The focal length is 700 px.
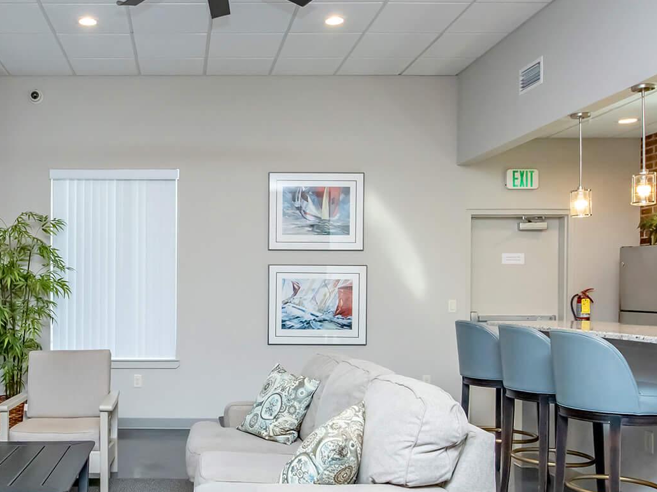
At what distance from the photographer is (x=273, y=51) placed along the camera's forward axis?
5.69m

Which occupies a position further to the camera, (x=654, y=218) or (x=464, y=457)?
(x=654, y=218)

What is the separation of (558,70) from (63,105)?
393 centimetres

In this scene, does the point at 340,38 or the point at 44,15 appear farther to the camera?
the point at 340,38

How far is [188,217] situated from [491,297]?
9.55 feet

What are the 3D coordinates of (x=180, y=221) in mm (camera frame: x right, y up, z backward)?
(-1351, 216, -6172)

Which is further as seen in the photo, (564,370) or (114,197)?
(114,197)

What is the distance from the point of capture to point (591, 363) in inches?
142

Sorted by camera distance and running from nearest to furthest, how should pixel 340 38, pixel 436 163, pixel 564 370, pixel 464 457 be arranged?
1. pixel 464 457
2. pixel 564 370
3. pixel 340 38
4. pixel 436 163

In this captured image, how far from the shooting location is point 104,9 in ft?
15.3

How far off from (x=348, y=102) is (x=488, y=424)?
3192 millimetres

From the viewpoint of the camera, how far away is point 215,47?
18.1 feet

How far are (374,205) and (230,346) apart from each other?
71.3 inches

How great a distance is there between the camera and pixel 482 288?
687 centimetres

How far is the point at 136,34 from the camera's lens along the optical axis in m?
5.14

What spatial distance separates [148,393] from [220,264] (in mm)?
1334

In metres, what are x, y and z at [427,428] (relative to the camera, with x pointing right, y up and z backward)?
(0.32, -0.63, -2.45)

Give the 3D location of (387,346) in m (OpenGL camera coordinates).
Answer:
(0.48, -0.92, -6.49)

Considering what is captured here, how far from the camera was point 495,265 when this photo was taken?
6.91m

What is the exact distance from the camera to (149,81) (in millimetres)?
6201

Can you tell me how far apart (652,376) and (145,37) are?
4.01 m

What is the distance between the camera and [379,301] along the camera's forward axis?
6479mm

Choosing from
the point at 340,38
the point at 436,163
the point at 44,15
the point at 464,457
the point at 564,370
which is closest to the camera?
the point at 464,457
